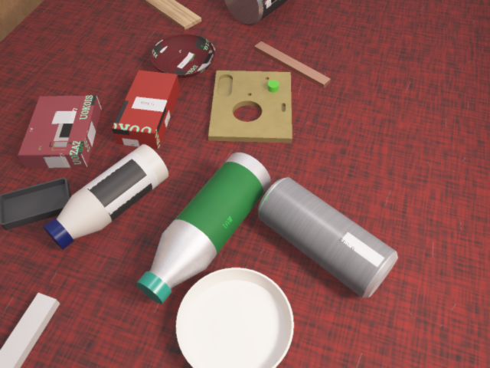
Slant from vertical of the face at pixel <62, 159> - 0°
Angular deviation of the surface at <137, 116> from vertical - 90°
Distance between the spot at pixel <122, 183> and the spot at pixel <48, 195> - 103 millimetres
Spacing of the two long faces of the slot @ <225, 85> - 19 millimetres
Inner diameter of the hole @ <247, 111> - 37 millimetres
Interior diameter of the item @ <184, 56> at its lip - 86 millimetres
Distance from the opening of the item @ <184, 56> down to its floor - 20 millimetres
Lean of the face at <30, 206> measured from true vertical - 90°
